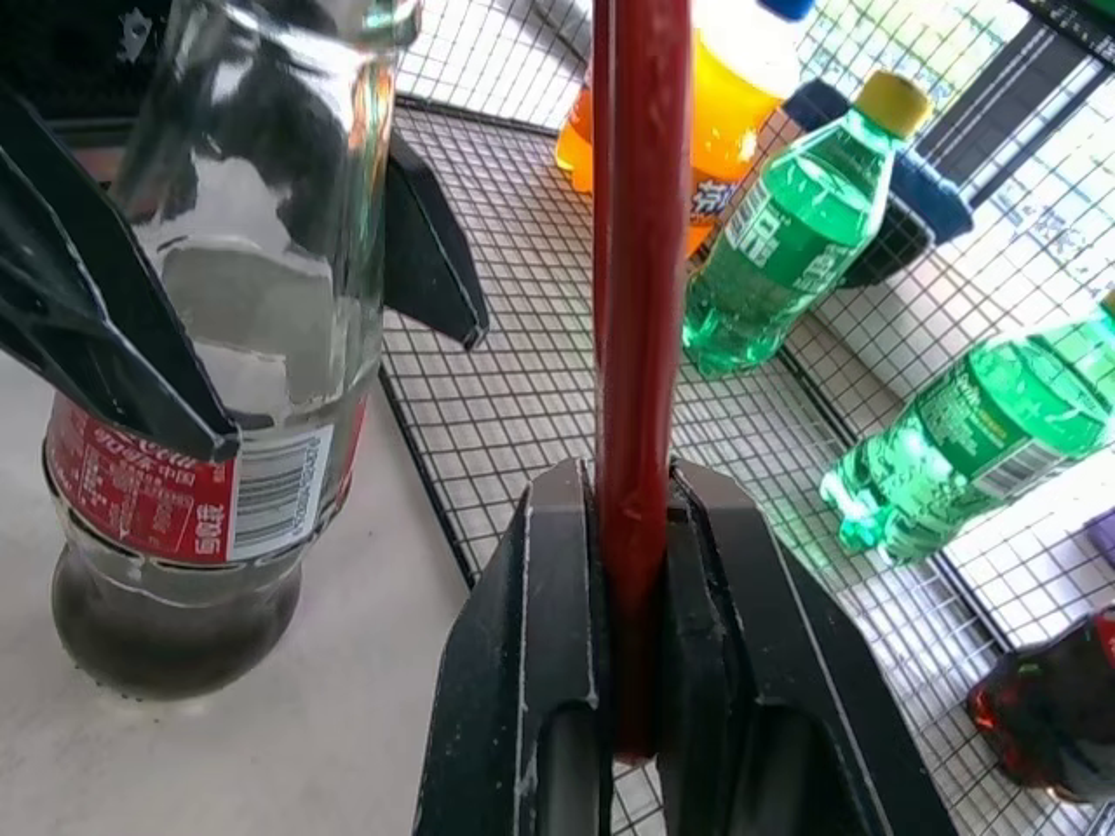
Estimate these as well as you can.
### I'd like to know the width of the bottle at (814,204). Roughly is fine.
around 53 mm

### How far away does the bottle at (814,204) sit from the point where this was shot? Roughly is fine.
around 282 mm

